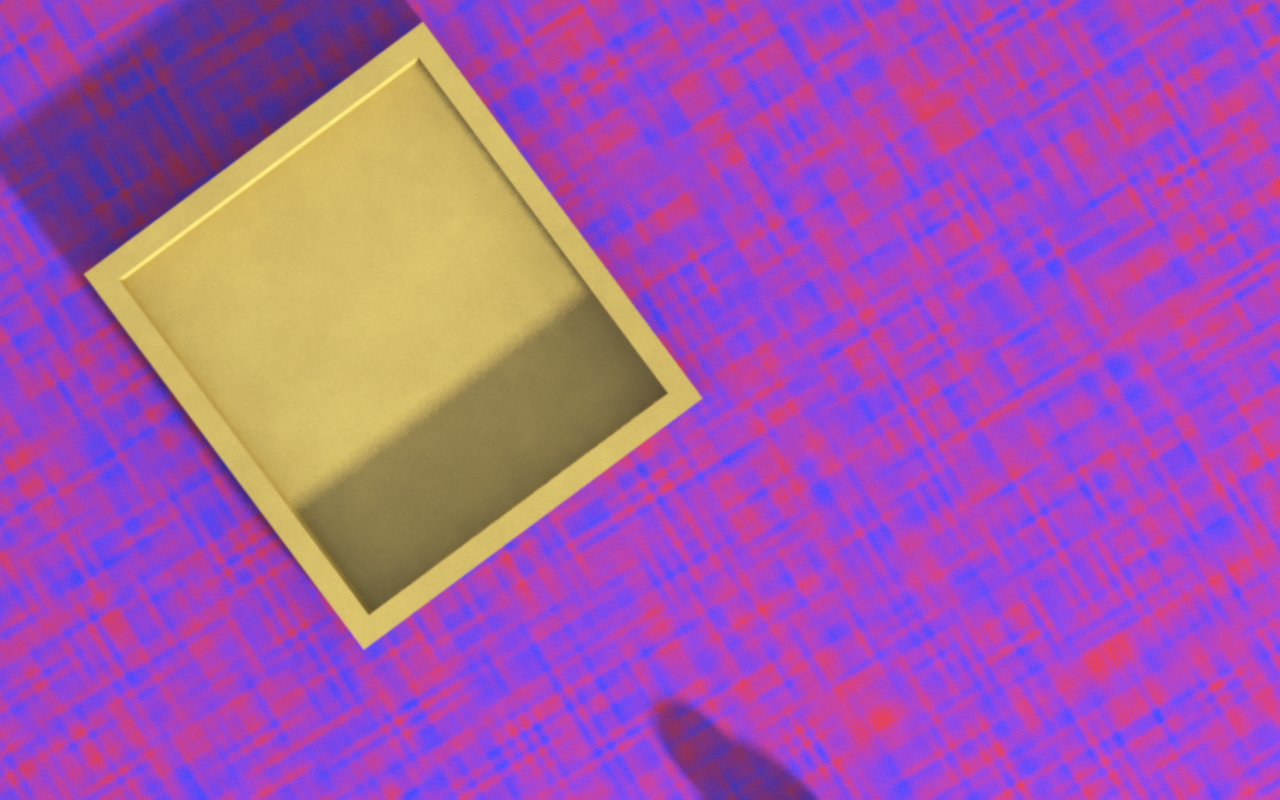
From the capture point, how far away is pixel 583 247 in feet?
3.990

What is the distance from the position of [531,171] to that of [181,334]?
0.312 ft

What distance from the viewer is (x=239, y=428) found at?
1.231 metres

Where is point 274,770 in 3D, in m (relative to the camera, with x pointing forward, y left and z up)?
(1.236, 0.089, -0.091)

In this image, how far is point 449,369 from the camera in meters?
1.231

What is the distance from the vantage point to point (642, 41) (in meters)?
1.232

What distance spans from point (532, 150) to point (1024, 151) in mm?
120

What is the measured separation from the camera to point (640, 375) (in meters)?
1.231

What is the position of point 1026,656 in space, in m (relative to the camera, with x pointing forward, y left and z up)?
(1.236, -0.094, -0.063)

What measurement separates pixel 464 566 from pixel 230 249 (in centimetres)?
9.7

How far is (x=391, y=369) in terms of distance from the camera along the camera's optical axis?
4.038 feet

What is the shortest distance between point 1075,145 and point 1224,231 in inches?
1.65

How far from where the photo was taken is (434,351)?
123.1 centimetres

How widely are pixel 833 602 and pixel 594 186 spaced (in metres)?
0.117

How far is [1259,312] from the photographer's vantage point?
123.4 centimetres

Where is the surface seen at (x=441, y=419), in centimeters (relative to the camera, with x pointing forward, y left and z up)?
(123.1, 4.8, -0.5)

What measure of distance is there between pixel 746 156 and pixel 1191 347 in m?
0.118

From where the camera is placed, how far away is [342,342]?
123.1 centimetres
